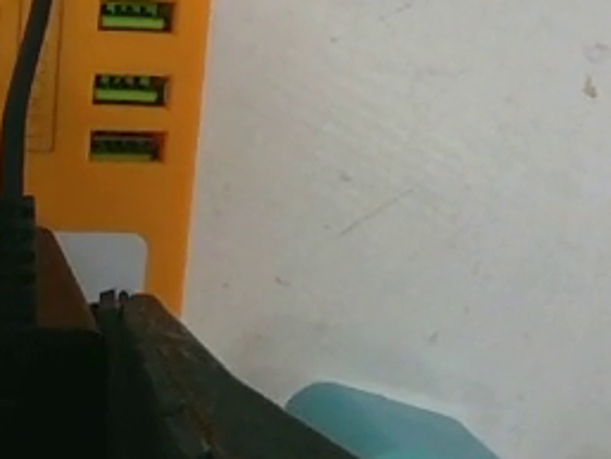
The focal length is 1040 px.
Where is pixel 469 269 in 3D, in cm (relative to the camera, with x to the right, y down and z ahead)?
(3.4, 0.9, 24.7)

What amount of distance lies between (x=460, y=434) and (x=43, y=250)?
124 millimetres

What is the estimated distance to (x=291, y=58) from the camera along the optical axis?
0.215m

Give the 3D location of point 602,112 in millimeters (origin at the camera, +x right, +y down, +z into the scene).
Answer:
(62, -26, 249)

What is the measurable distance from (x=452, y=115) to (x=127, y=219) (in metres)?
0.086

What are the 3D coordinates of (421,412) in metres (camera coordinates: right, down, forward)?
(0.024, 0.041, 0.248)

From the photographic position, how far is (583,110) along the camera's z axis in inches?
9.71

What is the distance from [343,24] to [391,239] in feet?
0.159

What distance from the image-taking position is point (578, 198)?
0.253 m

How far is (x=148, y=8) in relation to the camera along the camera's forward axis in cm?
16.8

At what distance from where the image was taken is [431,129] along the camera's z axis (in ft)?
0.763

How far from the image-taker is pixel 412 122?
0.230 metres

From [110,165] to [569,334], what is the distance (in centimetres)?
13.2

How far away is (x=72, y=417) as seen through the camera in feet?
0.419

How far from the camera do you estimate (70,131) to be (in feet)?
0.548

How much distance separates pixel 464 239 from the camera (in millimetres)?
244

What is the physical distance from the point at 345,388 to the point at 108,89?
10.1 cm

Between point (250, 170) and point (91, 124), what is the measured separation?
55mm
